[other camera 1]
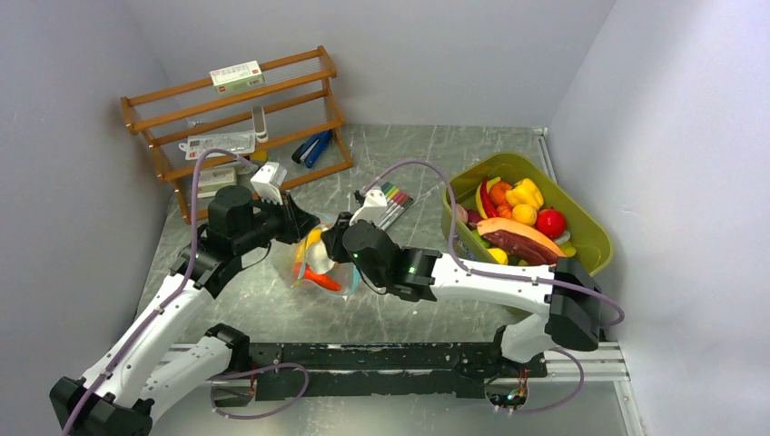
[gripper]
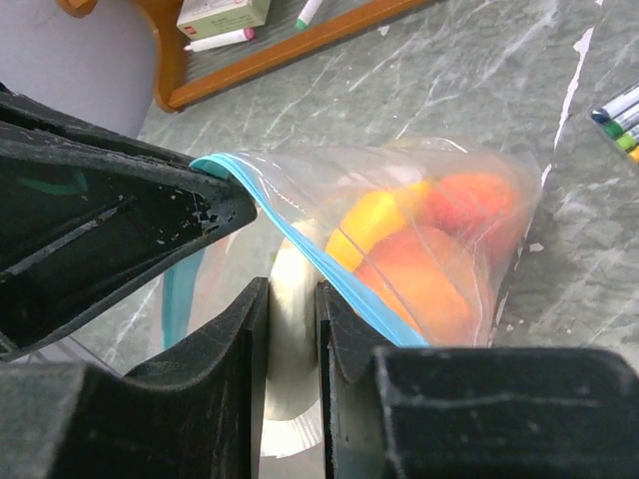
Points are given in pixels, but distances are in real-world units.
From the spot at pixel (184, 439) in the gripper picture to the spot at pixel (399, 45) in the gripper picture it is 42.6 centimetres.
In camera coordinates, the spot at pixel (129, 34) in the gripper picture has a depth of 55.9 centimetres.
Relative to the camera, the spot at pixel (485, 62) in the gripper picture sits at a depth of 36.4 centimetres.
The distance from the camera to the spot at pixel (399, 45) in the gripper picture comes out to 41.1 centimetres.
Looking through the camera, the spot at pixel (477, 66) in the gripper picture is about 36.7 centimetres away.
